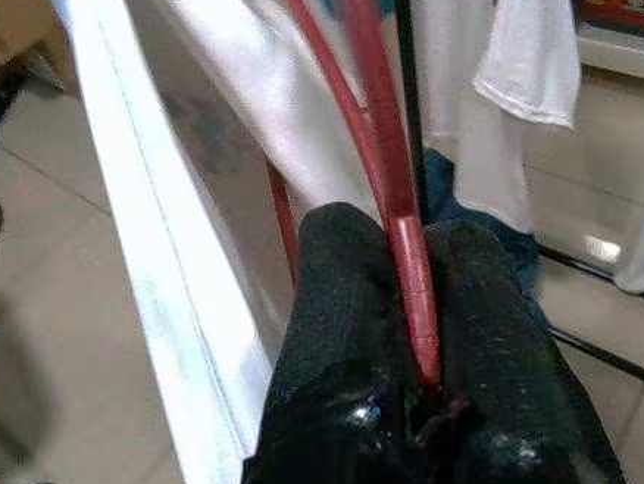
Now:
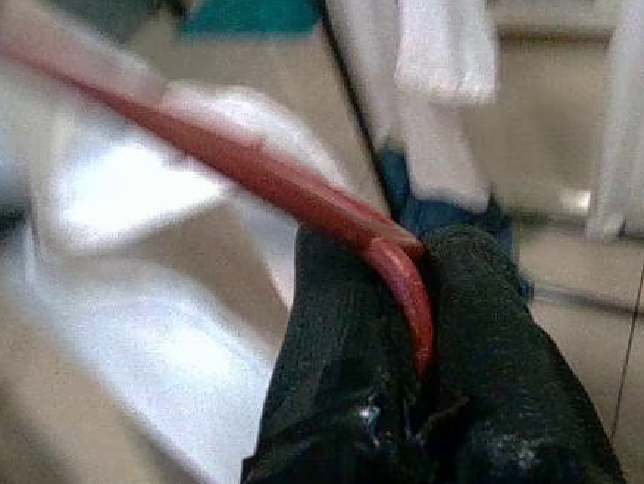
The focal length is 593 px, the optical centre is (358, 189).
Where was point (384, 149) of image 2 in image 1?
[432, 152]
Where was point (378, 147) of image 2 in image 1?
[426, 149]
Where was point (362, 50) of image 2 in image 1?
[433, 52]
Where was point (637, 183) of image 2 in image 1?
out of view
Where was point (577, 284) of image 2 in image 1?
[593, 333]
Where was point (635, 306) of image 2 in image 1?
out of view
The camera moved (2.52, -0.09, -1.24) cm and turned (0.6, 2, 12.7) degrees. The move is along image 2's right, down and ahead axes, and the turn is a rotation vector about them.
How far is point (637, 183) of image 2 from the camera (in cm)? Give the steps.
Same point in image 1: out of view, so can't triangulate
Depth by eye ≈ 86.3 cm
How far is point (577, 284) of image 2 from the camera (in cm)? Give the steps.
Same point in image 1: (593, 333)
Lens distortion: small
Corrected for the turn = (593, 333) rotated by (-0.6, -2, -12.7) degrees = (596, 285)
Parallax in x = 596 - 577 = 19 px
Pixels from centre = 596 - 358 = 238 px
Depth = (focal length × move right - pixels from centre × move ahead) / parallax = (593 × 2.52 - 238 × (-1.24)) / 19 = (1494.36 - (-295.12)) / 19 = 1789.48 / 19 = 94.2 cm
